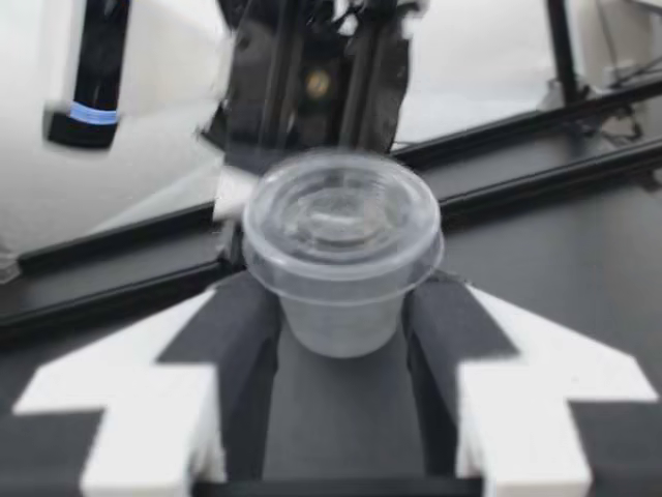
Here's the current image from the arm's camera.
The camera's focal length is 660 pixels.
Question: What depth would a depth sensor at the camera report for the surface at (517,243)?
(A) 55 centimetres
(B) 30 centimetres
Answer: (A) 55 centimetres

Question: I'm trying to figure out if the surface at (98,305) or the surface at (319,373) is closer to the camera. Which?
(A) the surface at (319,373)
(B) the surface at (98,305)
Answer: (A) the surface at (319,373)

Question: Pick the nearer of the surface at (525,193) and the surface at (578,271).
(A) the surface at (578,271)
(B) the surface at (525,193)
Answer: (A) the surface at (578,271)

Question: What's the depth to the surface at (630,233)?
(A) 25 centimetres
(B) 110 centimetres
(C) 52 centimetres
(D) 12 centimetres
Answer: (C) 52 centimetres

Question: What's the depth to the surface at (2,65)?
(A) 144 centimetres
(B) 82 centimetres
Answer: (B) 82 centimetres

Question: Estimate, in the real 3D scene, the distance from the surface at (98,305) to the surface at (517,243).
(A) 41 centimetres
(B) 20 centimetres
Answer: (A) 41 centimetres

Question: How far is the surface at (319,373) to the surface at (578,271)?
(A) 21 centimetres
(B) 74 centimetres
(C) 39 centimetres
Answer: (A) 21 centimetres

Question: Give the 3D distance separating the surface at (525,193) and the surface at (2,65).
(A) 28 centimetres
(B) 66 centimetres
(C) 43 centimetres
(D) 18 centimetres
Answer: (B) 66 centimetres

